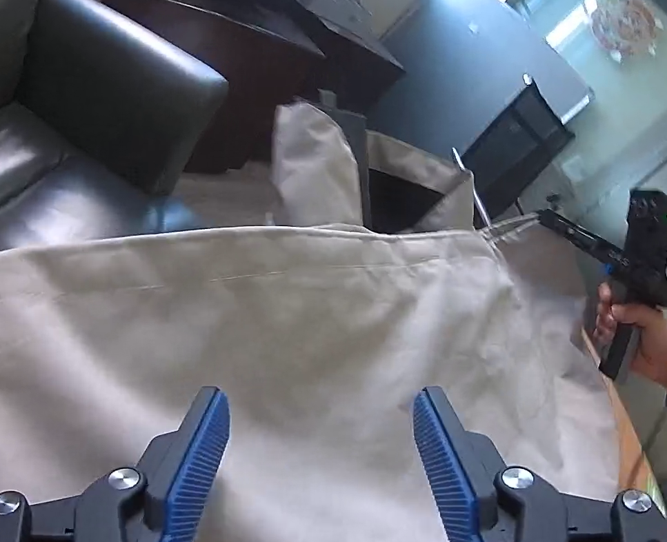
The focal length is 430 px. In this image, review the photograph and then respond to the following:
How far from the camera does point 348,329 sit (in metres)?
0.183

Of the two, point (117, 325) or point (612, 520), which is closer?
point (612, 520)

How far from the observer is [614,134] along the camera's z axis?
4.739 feet

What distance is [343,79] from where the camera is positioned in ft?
5.029

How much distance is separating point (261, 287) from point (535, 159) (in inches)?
63.86

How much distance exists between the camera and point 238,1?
106.6 cm

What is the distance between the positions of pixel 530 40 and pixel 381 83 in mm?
701

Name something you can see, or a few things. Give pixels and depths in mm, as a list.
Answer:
- beige garment [274,358]: 158 mm

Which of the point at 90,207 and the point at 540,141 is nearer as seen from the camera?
the point at 90,207

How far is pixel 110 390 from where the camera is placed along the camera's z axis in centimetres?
11.1

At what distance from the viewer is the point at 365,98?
1.698 m

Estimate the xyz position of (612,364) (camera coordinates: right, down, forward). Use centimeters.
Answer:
(29.4, 9.4, 36.8)

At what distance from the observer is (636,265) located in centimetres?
37.0

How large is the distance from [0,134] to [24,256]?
0.575m

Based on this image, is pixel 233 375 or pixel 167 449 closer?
pixel 167 449

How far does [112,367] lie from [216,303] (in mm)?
46

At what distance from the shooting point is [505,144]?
1.404 metres

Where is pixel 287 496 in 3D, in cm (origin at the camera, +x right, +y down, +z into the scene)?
(-1.5, 7.3, 12.5)
